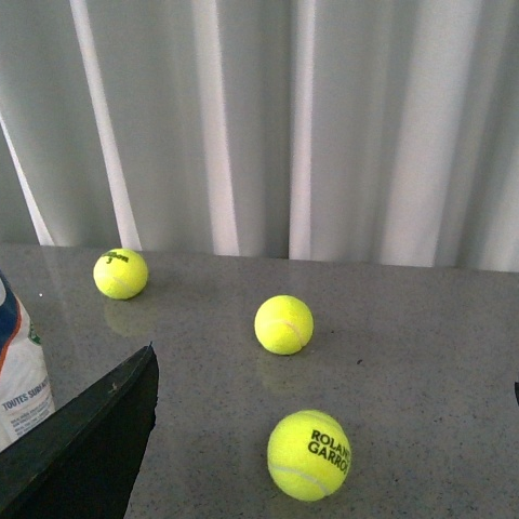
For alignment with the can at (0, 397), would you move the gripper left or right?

left

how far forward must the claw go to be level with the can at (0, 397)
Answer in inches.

~4.3 inches

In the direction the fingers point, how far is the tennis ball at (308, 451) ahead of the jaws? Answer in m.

~0.138 metres

